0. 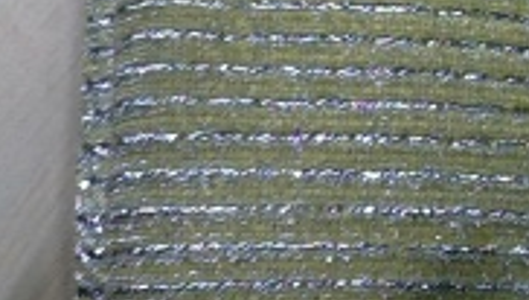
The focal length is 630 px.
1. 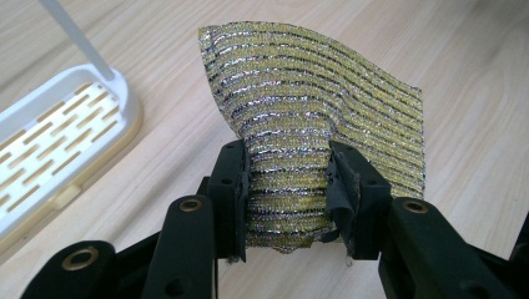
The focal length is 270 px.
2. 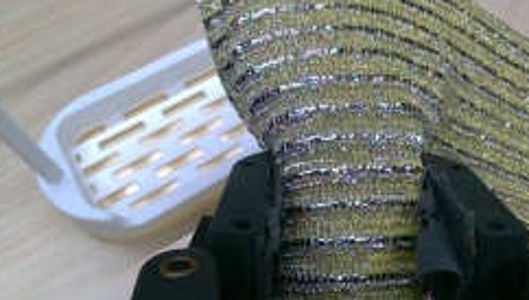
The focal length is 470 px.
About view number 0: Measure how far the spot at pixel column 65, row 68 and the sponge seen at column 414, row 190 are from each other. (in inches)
2.8
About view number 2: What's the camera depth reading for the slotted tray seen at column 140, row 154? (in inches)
8.5
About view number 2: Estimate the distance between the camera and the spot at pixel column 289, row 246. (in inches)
3.6
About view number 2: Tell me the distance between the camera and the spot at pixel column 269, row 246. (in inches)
3.1
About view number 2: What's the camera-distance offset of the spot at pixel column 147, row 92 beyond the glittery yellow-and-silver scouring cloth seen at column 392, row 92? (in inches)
5.1
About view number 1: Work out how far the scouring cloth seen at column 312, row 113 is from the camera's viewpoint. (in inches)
4.0
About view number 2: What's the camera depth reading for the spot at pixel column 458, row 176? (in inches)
3.5
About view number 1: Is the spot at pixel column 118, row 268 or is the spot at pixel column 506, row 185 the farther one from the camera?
spot at pixel column 506, row 185
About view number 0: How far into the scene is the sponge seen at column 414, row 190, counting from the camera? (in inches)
5.0
